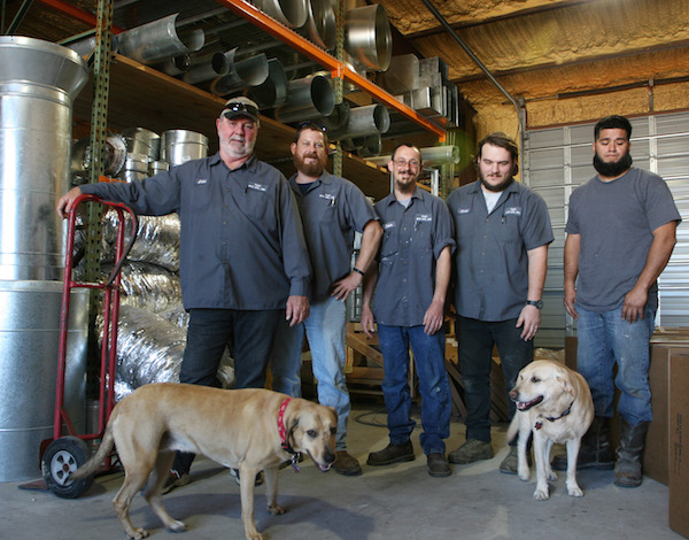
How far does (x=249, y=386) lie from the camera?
277 centimetres

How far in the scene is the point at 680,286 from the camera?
9102mm

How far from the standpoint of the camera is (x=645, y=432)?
10.0 ft

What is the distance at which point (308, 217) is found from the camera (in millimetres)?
3215

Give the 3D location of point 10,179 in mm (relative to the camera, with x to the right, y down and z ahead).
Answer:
(-1662, -449, 2893)

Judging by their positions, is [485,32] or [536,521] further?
[485,32]

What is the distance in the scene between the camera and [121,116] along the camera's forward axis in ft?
14.7

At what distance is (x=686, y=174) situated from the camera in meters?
9.13

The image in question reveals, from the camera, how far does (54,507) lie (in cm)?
249

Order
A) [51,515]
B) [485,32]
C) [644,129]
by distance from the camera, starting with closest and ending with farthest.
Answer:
[51,515] < [485,32] < [644,129]

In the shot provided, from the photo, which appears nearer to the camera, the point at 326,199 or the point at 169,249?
the point at 326,199

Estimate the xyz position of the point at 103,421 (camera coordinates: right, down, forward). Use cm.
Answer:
(-118, 74, 285)

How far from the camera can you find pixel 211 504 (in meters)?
2.58

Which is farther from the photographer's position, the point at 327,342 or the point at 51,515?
the point at 327,342

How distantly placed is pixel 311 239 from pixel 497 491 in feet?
5.23

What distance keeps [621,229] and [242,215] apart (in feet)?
6.49

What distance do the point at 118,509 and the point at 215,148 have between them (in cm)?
397

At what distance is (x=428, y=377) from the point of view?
3.22m

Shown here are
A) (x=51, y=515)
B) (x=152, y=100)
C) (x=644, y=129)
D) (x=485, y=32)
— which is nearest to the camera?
(x=51, y=515)

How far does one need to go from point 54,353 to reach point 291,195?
1448 millimetres

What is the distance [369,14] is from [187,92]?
7.53 feet

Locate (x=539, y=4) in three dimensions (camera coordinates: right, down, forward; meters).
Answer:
(2.37, -3.24, 7.08)

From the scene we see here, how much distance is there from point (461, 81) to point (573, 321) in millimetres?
4318
